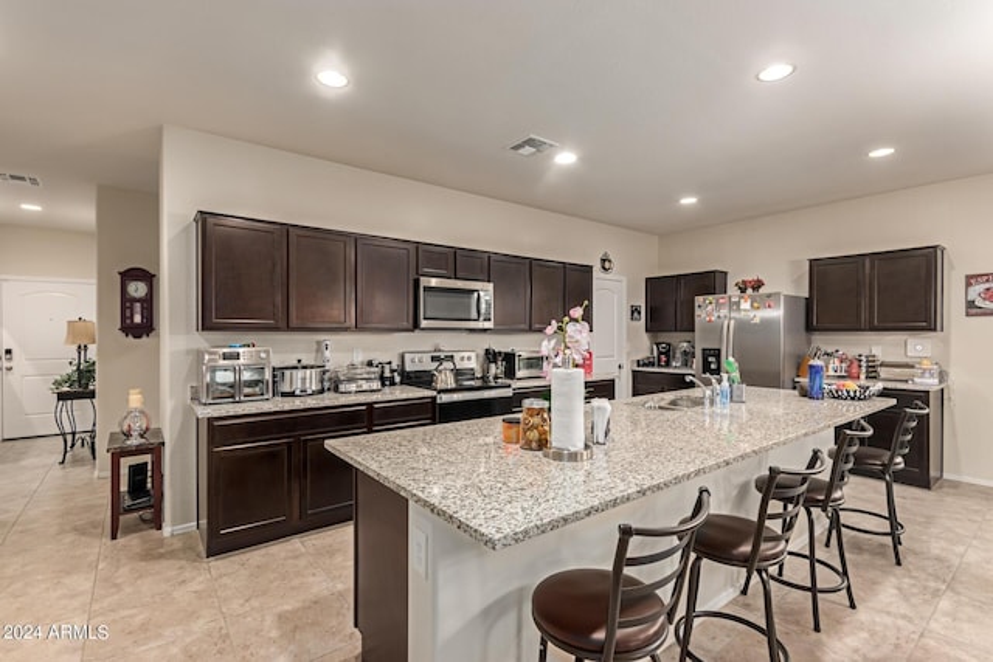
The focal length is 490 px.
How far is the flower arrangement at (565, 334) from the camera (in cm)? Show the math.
Edge pixels: (584, 301), (584, 372)
Physical size ≈ 26.8 cm
Size in the image = 372 − 301 = 71 px
Distance = focal length × physical size ÷ size in the image = 490 × 26.8 ÷ 71 = 185.0 cm
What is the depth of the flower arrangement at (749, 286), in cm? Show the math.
Edge pixels: (734, 286), (765, 282)
Physical size ≈ 34.9 cm
Size in the image = √((765 − 734)² + (286 − 282)²) = 31 px
Distance = focal length × physical size ÷ size in the image = 490 × 34.9 ÷ 31 = 551.6 cm
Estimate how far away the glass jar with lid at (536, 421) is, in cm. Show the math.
Edge pixels: (535, 398), (535, 451)
Physical size ≈ 20.8 cm
Size in the image = 451 − 398 = 53 px
Distance = focal length × physical size ÷ size in the image = 490 × 20.8 ÷ 53 = 192.3 cm
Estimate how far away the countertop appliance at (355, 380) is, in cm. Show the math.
Edge pixels: (335, 380), (381, 377)
Physical size ≈ 37.0 cm
Size in the image = √((381 − 335)² + (380 − 377)²) = 46 px
Distance = focal length × physical size ÷ size in the image = 490 × 37.0 ÷ 46 = 394.1 cm
